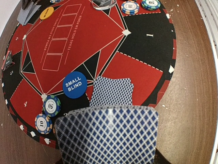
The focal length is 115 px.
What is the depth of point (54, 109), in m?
0.188
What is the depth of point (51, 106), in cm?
18.9
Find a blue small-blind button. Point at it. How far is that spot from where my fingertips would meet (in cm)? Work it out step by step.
Where the fingertips would meet: pixel (113, 144), depth: about 9.3 cm
Blue small-blind button: pixel (74, 84), depth: about 19.3 cm
Ahead = object depth - fingertip depth = 19.3 - 9.3 = 10.0 cm
Right of the fingertips: about -6.6 cm
Down from the fingertips: about -5.4 cm
Total distance = sqrt(ahead^2 + right^2 + down^2) = sqrt(10.0^2 + (-6.6)^2 + (-5.4)^2) = 13.1 cm
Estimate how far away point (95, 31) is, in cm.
21.3
